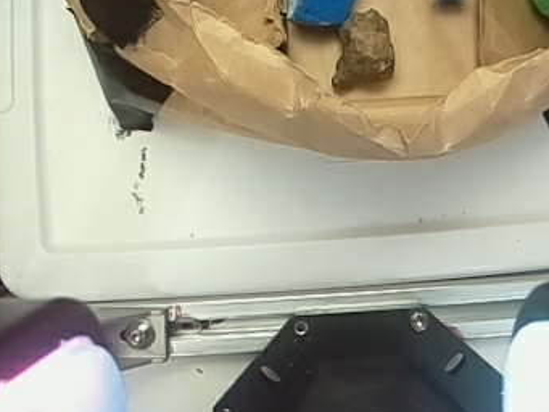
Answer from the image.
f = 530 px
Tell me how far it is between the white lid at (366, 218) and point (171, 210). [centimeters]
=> 10.5 centimeters
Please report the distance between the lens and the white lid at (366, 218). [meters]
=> 0.284 meters
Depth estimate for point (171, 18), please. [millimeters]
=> 175 millimeters
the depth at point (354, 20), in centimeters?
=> 25.4 centimeters
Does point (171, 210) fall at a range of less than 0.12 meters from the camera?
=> no
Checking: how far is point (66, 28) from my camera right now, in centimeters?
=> 29.3 centimeters
